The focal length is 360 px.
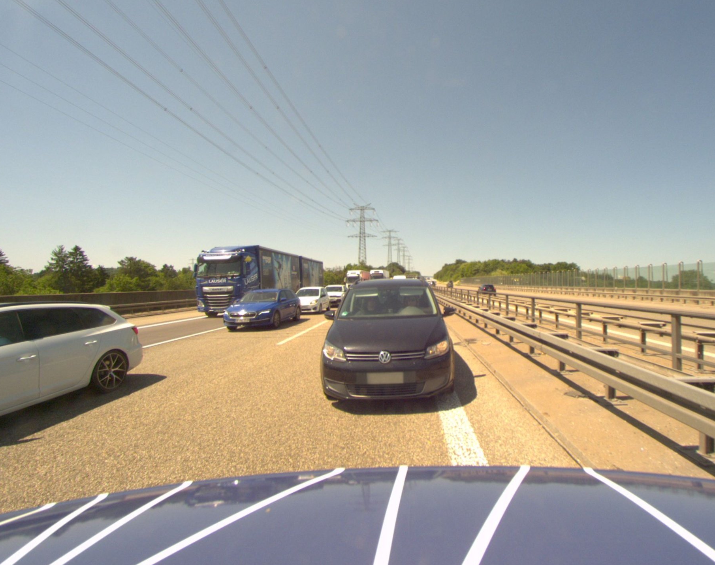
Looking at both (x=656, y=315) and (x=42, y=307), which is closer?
(x=656, y=315)

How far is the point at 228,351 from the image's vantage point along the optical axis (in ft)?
33.0

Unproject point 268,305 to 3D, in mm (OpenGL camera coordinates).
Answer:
(-3132, -844, -13737)

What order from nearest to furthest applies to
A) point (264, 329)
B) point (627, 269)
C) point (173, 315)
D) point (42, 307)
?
point (264, 329)
point (42, 307)
point (173, 315)
point (627, 269)

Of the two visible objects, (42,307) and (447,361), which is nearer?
(447,361)

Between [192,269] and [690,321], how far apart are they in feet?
79.0

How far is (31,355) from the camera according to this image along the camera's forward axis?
4.97m

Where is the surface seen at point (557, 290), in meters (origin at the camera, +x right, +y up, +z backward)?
(30.40, -1.22, -50.65)

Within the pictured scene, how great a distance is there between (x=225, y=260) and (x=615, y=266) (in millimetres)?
40440

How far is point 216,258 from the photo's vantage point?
1966cm

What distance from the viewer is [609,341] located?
350 inches

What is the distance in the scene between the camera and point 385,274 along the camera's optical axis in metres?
62.8

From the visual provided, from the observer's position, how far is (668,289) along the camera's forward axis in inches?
1151

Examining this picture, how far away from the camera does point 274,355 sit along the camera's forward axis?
29.6ft

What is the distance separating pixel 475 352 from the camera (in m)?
7.70

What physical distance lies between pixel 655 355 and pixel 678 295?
30.1 m

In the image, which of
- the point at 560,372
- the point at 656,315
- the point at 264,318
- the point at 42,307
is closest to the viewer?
the point at 560,372

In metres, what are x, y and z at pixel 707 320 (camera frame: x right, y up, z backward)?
(16.32, -1.76, -14.70)

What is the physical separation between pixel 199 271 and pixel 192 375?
13484 mm

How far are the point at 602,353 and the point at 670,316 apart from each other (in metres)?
14.6

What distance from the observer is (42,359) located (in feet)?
16.6

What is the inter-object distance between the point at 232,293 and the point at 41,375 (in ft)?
48.1

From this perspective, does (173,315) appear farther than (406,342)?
Yes
